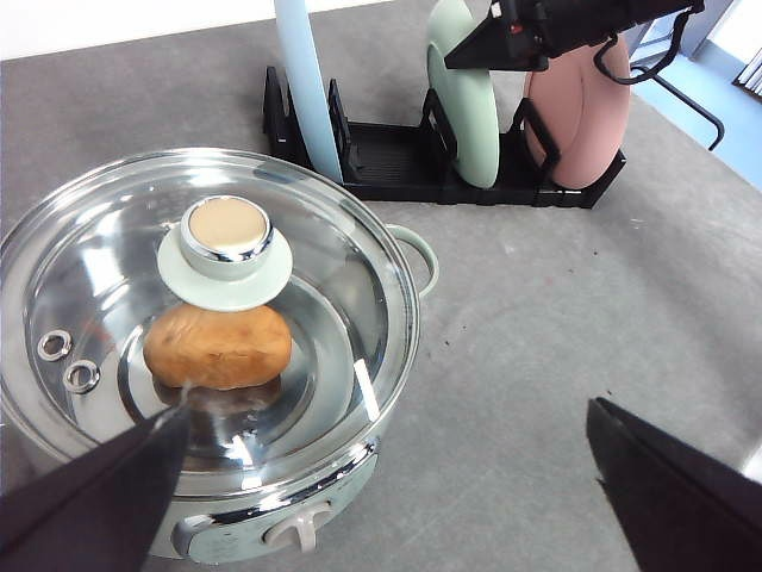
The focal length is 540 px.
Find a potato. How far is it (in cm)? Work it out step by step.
Position in the image: (218, 350)
Edges: (144, 344), (291, 349)
Apparent span = √((291 − 144)² + (349 − 344)²) = 147 px
Actual span ≈ 9.3 cm
Depth = focal length × actual span / apparent span = 540 × 9.3 / 147 = 34.2 cm
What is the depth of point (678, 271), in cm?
66.5
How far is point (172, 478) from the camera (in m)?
0.096
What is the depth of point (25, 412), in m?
0.263
